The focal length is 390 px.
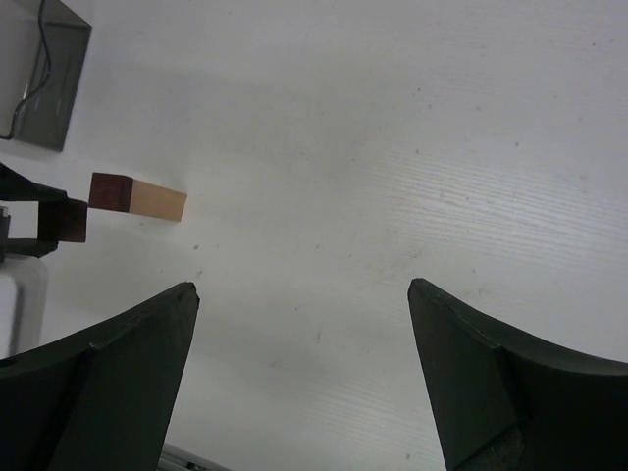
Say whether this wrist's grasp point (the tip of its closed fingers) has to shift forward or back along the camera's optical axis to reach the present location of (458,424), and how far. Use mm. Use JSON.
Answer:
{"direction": "back", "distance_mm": 51}

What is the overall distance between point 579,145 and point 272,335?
327 millimetres

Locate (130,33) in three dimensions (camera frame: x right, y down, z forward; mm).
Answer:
(-210, -231, 433)

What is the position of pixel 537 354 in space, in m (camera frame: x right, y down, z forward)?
(0.043, 0.023, 0.075)

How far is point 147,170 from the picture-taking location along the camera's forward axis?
1.378 feet

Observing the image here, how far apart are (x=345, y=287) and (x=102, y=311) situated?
27.1cm

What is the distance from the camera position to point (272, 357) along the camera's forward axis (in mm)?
381

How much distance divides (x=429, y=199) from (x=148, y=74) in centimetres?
33.2

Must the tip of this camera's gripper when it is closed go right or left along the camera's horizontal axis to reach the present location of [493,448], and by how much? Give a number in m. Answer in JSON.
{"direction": "right", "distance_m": 0.041}

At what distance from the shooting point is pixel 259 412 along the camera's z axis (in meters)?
0.381

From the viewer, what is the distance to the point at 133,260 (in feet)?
1.373

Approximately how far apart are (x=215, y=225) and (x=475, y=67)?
293 mm

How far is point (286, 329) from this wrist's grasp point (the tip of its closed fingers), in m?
0.242

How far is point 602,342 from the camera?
1.057ft

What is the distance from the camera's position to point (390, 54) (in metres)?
0.371

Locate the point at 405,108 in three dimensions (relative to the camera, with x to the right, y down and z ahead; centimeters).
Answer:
(8.5, -12.3, 36.6)

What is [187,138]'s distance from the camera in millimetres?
412

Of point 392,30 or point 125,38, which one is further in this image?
point 125,38

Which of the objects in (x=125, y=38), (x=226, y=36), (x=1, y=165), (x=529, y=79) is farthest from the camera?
(x=125, y=38)

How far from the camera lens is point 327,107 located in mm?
381

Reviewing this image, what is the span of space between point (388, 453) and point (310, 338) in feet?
0.415

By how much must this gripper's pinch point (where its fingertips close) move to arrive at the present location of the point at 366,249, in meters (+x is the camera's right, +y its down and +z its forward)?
(0.053, -0.008, 0.218)

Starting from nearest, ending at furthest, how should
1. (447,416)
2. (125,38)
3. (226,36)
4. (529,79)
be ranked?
(447,416), (529,79), (226,36), (125,38)

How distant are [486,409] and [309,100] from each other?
1.157 ft

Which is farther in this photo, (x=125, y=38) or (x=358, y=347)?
(x=125, y=38)

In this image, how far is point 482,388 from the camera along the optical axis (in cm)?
8.3
